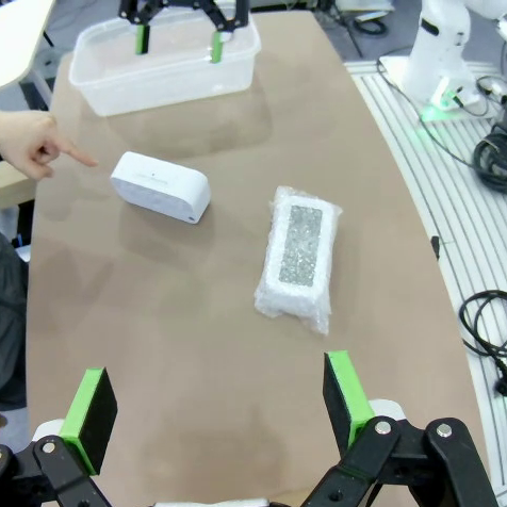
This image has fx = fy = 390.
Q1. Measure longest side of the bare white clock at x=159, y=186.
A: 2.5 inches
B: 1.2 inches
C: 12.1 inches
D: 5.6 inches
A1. D

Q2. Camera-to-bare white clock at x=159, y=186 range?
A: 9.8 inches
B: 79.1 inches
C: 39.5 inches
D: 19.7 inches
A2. D

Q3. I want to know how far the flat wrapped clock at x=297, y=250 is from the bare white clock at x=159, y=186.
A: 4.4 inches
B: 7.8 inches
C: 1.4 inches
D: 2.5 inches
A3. B

